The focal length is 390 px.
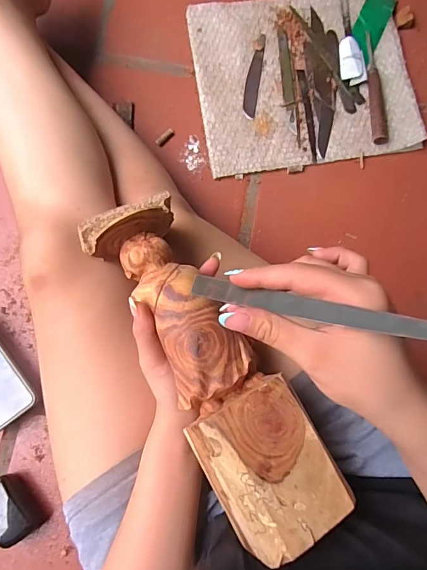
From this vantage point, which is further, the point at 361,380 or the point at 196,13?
the point at 196,13

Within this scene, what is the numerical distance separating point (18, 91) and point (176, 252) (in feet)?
0.83

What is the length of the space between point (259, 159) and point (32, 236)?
0.33 meters

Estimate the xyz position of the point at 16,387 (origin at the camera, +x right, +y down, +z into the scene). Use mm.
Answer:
(-242, 127, 490)

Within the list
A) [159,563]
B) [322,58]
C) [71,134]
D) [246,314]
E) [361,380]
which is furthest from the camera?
[322,58]

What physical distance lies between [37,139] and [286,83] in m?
0.37

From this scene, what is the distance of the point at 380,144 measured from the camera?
0.57 m

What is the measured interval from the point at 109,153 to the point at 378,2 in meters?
0.50

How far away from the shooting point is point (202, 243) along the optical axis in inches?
16.35

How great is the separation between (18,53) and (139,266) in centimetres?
31.3

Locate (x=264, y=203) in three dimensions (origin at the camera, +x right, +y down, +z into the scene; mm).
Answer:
(74, -115, 569)

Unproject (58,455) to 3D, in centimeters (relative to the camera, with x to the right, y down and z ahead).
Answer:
(-14.4, 16.1, 36.6)

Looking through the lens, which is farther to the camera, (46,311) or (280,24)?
(280,24)

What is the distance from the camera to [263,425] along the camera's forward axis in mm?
279

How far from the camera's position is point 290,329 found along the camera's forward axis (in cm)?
23.1

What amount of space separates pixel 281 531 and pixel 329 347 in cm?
14.0

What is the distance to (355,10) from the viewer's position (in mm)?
639

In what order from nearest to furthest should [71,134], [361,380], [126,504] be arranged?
[361,380] < [126,504] < [71,134]

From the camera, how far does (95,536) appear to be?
337 millimetres

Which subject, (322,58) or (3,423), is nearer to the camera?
(3,423)

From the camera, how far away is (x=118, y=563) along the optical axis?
12.03 inches

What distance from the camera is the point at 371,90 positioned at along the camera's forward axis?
0.59 metres

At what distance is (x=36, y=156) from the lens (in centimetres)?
42.8
